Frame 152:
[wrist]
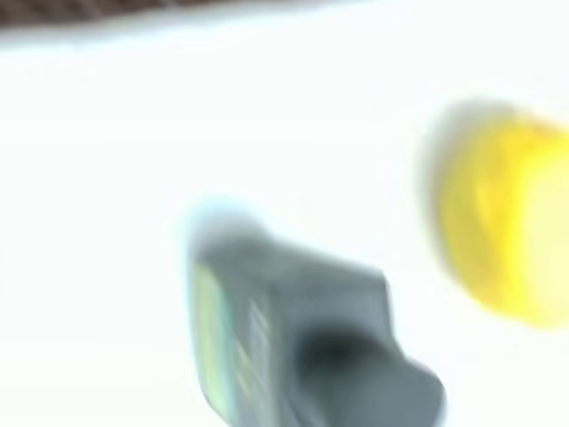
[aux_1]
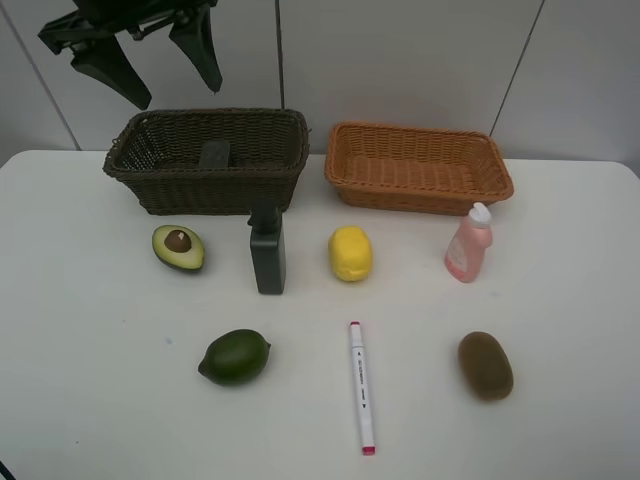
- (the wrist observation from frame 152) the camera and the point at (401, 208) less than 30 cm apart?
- nope
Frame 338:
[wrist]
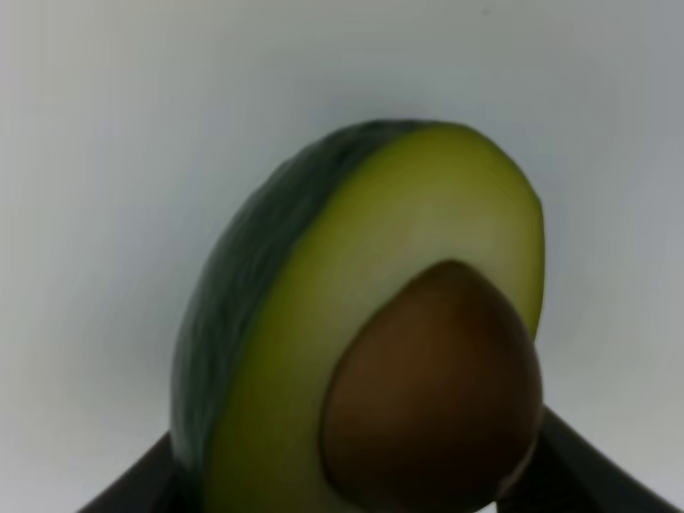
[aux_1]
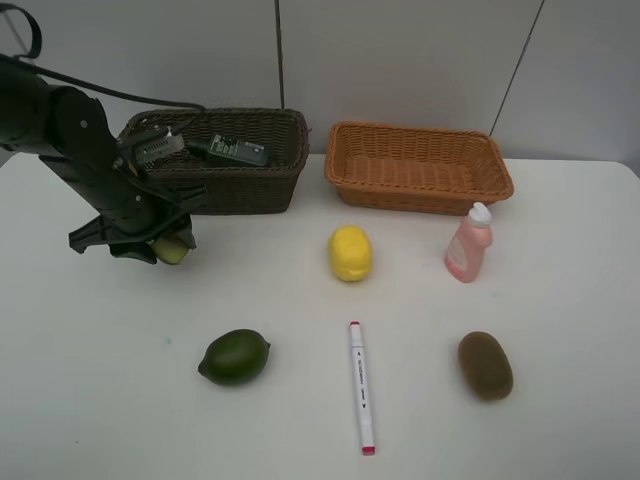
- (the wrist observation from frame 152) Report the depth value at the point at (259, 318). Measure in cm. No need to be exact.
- 30 cm
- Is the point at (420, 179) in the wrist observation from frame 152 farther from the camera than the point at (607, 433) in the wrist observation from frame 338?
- yep
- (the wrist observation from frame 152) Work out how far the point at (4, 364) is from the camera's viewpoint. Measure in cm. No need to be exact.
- 36 cm
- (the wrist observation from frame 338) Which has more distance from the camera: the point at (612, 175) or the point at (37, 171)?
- the point at (612, 175)
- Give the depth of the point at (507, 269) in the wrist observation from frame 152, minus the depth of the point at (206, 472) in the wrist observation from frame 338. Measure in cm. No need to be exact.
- 28 cm
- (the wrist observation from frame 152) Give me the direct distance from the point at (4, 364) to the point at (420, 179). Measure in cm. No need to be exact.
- 17 cm
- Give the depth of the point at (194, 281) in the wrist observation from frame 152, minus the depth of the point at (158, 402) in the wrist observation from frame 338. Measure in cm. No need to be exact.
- 21 cm
